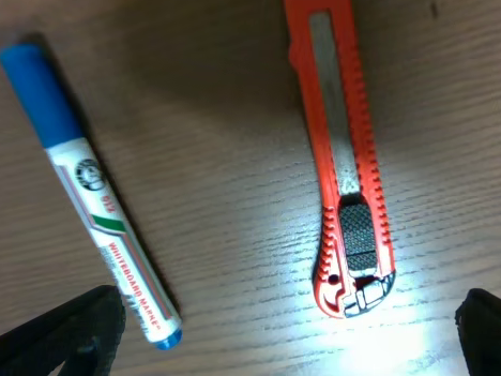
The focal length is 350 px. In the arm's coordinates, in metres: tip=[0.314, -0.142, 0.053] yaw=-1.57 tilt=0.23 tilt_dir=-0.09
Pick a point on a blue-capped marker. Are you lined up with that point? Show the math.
Blue-capped marker: at (30, 72)
Where the gripper would land: (283, 227)
Gap right in the image ≈ -0.095 m
Gap up in the image ≈ 0.065 m
Image right, in the arm's axes = (cos(yaw), sin(yaw)) = (cos(-1.57), sin(-1.57)) = (0.001, -1.000)
Image up, in the arm's axes = (-sin(yaw), cos(yaw)) = (1.000, 0.001)
Move = gap right * image right + gap up * image up = -0.095 * (0.001, -1.000) + 0.065 * (1.000, 0.001) = (0.065, 0.095) m
New position = tip + move = (0.314, -0.142) + (0.065, 0.095) = (0.379, -0.047) m
Length of the move = sqrt(0.065^2 + 0.095^2) = 0.115 m
Lined up (within 0.02 m)? 0.115 >= 0.02, so no
